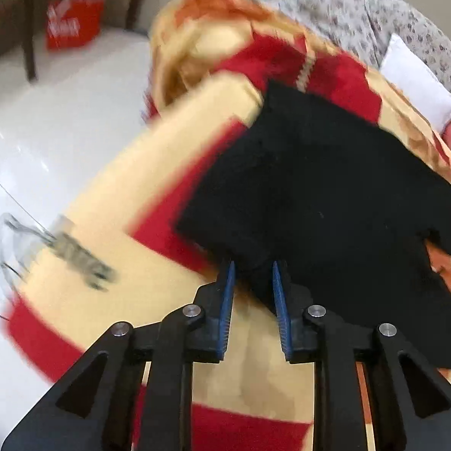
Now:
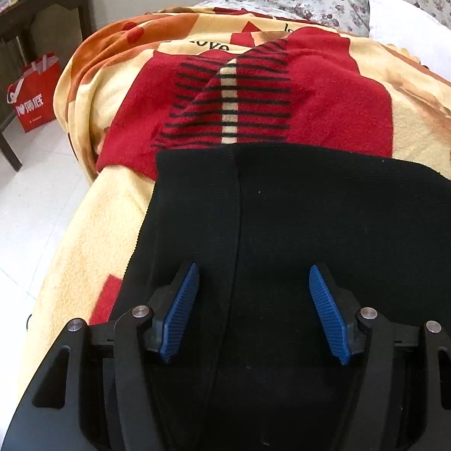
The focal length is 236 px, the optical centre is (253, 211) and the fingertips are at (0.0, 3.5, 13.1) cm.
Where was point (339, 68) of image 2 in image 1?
[360, 79]
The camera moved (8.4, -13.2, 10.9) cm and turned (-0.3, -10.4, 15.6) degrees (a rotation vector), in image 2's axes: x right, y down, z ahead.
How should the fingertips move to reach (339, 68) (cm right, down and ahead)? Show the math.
In image 1: (360, 79)
Lens distortion: too large to triangulate
Depth ~ 15.3 cm
Right of the camera ~ 6.8 cm
Down from the camera ~ -11.3 cm
From the fingertips = (right, down, depth) - fingertips = (6.8, -11.3, 15.3) - (0.0, 3.5, 13.1) = (6.8, -14.8, 2.2) cm
Between the fingers? no
